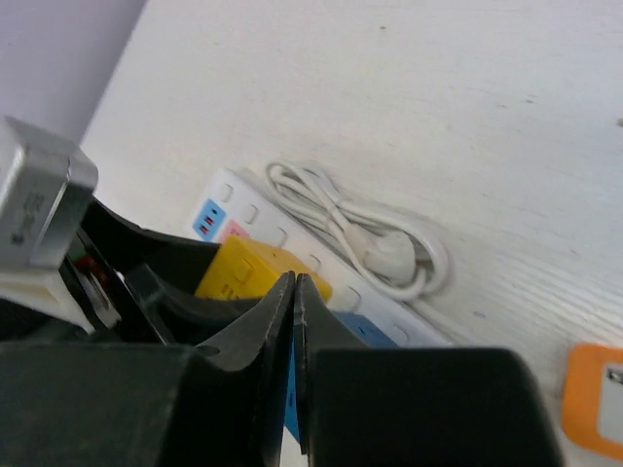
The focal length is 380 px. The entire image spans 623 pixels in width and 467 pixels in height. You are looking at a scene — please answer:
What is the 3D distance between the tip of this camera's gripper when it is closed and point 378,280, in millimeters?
113

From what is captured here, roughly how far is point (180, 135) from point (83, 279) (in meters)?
0.364

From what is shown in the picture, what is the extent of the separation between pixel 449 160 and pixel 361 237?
89mm

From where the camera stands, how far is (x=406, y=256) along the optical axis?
0.237m

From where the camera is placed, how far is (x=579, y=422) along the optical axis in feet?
0.581

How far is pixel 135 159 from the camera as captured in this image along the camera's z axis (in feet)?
1.752

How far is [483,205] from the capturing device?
255mm

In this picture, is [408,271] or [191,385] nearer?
[191,385]

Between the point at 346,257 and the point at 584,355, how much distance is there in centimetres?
16.1

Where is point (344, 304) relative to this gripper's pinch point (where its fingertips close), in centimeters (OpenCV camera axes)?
(2.9, 2.8, 11.3)

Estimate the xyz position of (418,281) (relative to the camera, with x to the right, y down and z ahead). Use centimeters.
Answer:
(6.7, 2.7, 24.1)

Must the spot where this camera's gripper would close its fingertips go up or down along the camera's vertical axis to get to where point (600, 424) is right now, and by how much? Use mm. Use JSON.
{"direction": "down", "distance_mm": 69}

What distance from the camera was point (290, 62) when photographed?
39.8 cm

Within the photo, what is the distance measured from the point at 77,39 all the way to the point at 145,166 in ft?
1.045

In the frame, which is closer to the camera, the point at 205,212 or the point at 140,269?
the point at 140,269

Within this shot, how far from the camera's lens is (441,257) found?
0.238 metres

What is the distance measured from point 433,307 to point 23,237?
0.226 metres

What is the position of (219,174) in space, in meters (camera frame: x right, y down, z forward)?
(-0.091, -0.064, 0.375)

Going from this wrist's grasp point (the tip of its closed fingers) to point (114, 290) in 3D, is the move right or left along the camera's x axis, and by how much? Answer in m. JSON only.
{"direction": "left", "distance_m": 0.080}

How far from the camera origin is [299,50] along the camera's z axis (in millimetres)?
396

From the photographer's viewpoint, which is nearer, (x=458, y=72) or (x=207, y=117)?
(x=458, y=72)

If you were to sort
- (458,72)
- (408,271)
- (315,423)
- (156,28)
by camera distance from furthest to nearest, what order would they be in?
(156,28) → (458,72) → (408,271) → (315,423)

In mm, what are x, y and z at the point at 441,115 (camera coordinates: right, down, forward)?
(98, -94, 288)

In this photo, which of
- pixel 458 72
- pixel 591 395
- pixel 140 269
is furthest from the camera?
pixel 458 72

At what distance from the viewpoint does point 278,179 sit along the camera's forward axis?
12.81 inches

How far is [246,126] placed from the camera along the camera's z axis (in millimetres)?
413

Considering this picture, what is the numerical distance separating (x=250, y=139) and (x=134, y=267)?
0.221 metres
